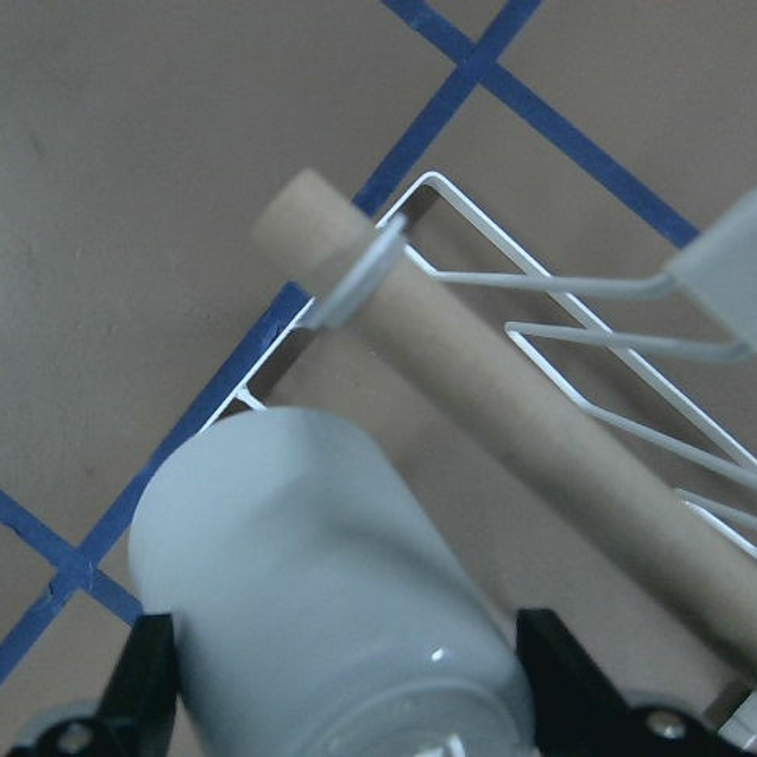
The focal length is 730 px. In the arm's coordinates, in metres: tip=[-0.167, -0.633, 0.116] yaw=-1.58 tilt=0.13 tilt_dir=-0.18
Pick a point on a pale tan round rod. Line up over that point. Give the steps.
Pale tan round rod: at (524, 409)
Where the gripper would land: (342, 642)
Offset right in the image ≈ 0.021 m
Offset up in the image ≈ 0.051 m
Image right, in the arm's axes = (cos(yaw), sin(yaw)) = (cos(-1.58), sin(-1.58)) = (-0.009, -1.000)
Image up, in the arm's axes = (-sin(yaw), cos(yaw)) = (1.000, -0.009)
Move = offset right * image right + offset up * image up = 0.021 * (-0.009, -1.000) + 0.051 * (1.000, -0.009) = (0.051, -0.021) m
Goal = tip + move = (-0.167, -0.633) + (0.051, -0.021) = (-0.116, -0.654) m
Distance to move = sqrt(0.051^2 + (-0.021)^2) = 0.055 m
Lined up before the move (within 0.02 m)? 0.055 >= 0.02, so no
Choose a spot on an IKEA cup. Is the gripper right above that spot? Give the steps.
IKEA cup: at (317, 584)
Where the gripper would land: (342, 642)
Offset right in the image ≈ -0.006 m
Offset up in the image ≈ 0.019 m
Image right, in the arm's axes = (cos(yaw), sin(yaw)) = (cos(-1.58), sin(-1.58)) = (-0.009, -1.000)
Image up, in the arm's axes = (-sin(yaw), cos(yaw)) = (1.000, -0.009)
Move = offset right * image right + offset up * image up = -0.006 * (-0.009, -1.000) + 0.019 * (1.000, -0.009) = (0.019, 0.006) m
Goal = tip + move = (-0.167, -0.633) + (0.019, 0.006) = (-0.148, -0.627) m
Distance to move = sqrt(0.019^2 + 0.006^2) = 0.01992 m
Lined up (within 0.02 m)? 0.01992 < 0.02, so yes
